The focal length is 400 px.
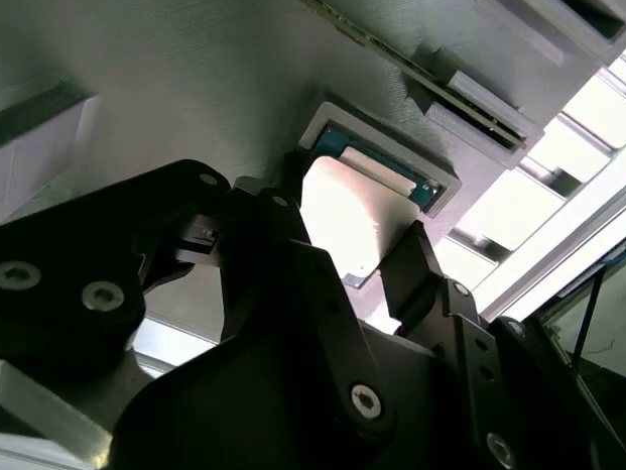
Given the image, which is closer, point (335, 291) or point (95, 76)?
point (335, 291)

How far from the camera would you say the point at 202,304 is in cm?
19.3

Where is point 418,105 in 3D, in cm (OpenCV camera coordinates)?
(3.3, -4.1, 12.5)

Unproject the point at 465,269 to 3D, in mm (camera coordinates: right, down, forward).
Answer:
(71, 16, 186)

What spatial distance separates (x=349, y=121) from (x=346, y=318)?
7.3 cm

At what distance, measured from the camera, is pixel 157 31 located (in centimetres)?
12.6

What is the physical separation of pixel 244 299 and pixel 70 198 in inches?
4.26

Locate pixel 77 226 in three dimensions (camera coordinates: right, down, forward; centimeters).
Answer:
(-4.5, -0.2, 7.7)

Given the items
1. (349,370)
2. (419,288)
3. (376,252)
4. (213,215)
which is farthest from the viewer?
(376,252)

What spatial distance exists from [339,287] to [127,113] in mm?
105

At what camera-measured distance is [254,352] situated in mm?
72

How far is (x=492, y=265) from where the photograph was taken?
185mm

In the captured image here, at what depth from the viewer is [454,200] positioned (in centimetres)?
15.6

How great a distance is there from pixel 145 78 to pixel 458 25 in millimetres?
103

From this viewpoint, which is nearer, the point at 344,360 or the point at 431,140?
the point at 344,360

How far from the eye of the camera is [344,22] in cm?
11.3

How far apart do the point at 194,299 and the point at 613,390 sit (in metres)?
1.781

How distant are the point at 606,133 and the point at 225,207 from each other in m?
0.143

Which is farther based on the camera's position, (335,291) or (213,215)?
(213,215)

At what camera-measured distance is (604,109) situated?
5.63 inches

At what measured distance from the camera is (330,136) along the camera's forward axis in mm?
133

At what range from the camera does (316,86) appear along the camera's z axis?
13.4 centimetres

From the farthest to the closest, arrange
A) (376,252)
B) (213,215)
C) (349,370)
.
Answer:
(376,252) > (213,215) > (349,370)
